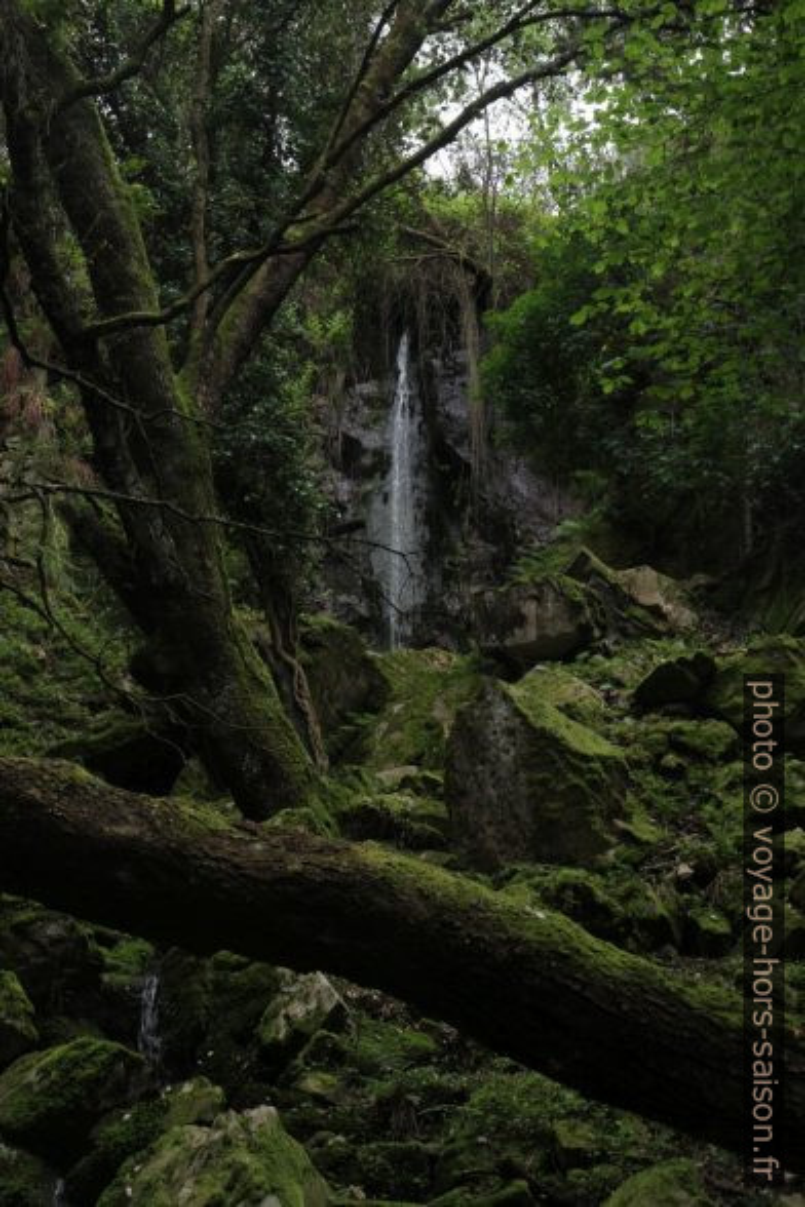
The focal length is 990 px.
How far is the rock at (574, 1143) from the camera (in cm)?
338.2
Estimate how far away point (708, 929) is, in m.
4.922
